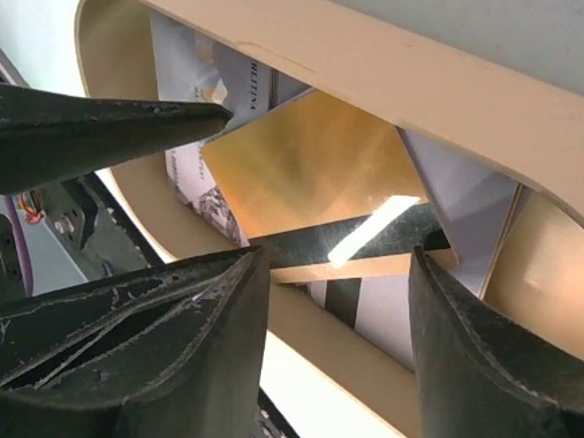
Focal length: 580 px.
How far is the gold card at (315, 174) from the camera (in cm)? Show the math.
True size ≈ 5.2 cm
Edge pixels: (281, 106), (366, 276)
Size in pixels = √((366 − 281)² + (276 − 106)²) = 190 px
Distance = focal length × true size ÷ size in pixels = 580 × 5.2 ÷ 190 = 15.9 cm
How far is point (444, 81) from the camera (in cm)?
12.3
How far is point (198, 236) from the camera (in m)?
0.220
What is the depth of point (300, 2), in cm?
15.4
